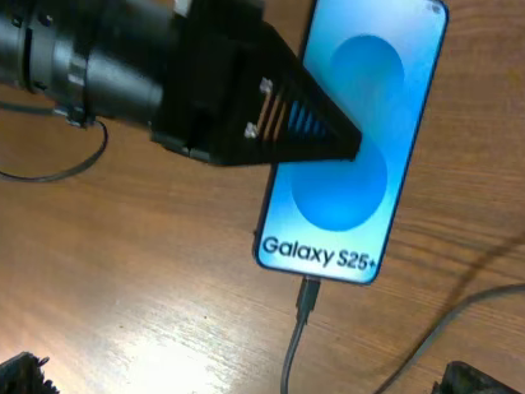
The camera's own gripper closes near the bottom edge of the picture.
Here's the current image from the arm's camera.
need to line up on the phone, how much each way
Use metres. Roughly is fine. Answer: 0.07 m right and 0.07 m up
